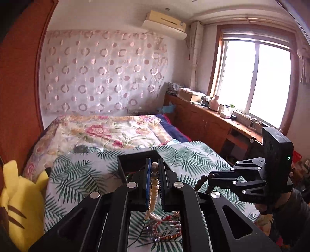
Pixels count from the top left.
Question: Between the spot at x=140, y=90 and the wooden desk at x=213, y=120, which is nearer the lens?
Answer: The wooden desk at x=213, y=120.

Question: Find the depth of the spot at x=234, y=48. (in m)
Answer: 1.33 meters.

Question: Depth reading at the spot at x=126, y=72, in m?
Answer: 1.84 meters.

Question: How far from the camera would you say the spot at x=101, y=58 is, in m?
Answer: 1.53 meters.

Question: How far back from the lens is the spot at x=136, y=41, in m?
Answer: 1.62 meters.

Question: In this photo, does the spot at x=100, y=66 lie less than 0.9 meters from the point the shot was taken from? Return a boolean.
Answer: False

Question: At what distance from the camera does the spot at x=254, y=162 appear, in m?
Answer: 0.18 meters.

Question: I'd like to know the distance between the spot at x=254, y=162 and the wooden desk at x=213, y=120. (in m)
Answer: 1.40 meters.

